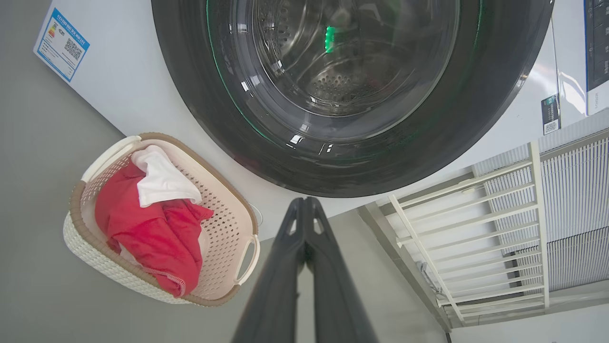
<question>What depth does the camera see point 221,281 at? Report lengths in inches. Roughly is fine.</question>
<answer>17 inches</answer>
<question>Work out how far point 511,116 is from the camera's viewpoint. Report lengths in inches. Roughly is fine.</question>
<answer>14 inches</answer>
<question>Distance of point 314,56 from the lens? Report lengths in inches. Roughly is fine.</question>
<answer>16 inches</answer>
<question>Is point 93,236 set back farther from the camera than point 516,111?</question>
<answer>No</answer>
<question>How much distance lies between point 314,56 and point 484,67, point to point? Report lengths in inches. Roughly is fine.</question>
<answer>10 inches</answer>
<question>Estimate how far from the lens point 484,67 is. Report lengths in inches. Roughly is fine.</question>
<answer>12 inches</answer>
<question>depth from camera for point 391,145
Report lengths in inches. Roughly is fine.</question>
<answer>16 inches</answer>
